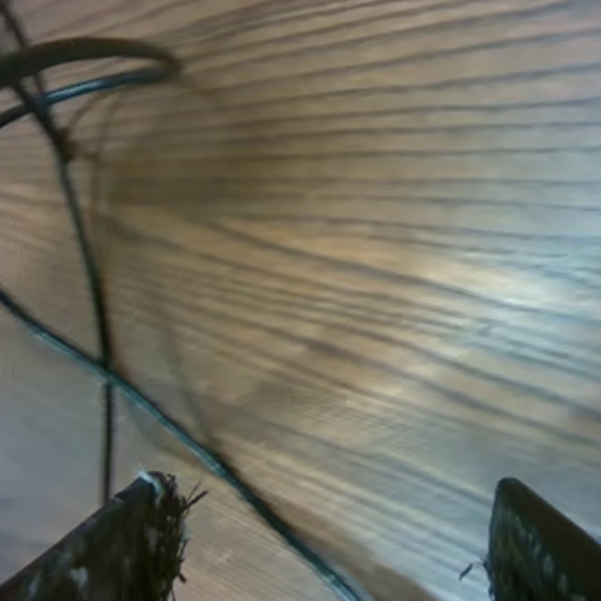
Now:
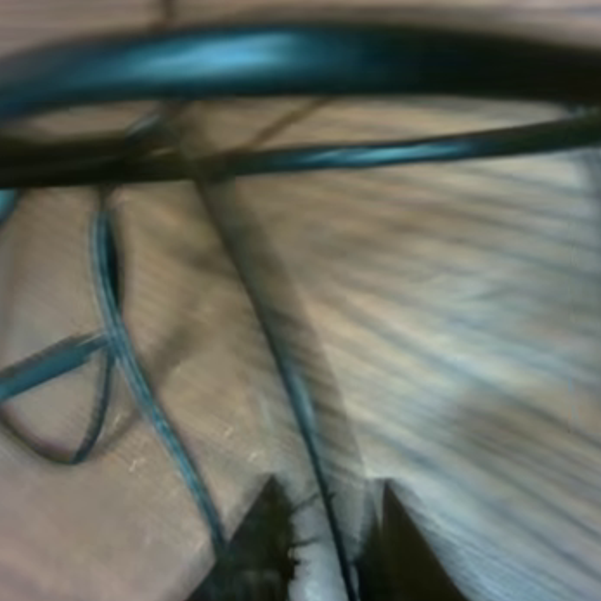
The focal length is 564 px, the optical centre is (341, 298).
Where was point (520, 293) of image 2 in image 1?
[374, 185]
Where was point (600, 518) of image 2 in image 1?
[471, 358]
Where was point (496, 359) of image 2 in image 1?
[366, 246]
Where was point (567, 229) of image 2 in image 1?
[399, 122]
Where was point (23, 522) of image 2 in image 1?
[40, 497]
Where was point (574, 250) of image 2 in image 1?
[407, 137]
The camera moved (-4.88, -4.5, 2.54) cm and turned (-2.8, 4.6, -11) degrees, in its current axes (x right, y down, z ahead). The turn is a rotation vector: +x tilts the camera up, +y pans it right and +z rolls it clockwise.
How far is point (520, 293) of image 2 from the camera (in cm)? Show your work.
Same point in image 1: (374, 185)
Lens distortion: small
Without the rotation = (374, 185) rotated by (2.8, -4.6, 11) degrees = (353, 161)
Shift in x = 353 − 520 = -167 px
Pixels from centre = 353 − 341 = 12 px
Depth = (focal length × move right − pixels from centre × move ahead) / shift = (564 × (-4.88) − 12 × 2.54) / (-167) = (-2752.32 − 30.48) / (-167) = -2782.8 / (-167) = 16.7 cm
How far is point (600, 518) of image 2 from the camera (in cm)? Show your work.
Same point in image 1: (471, 358)
Lens distortion: small
Without the rotation = (471, 358) rotated by (2.8, -4.6, 11) degrees = (413, 349)
Shift in x = 413 − 600 = -187 px
Pixels from centre = 413 − 341 = 72 px
Depth = (focal length × move right − pixels from centre × move ahead) / shift = (564 × (-4.88) − 72 × 2.54) / (-187) = (-2752.32 − 182.88) / (-187) = -2935.2 / (-187) = 15.7 cm
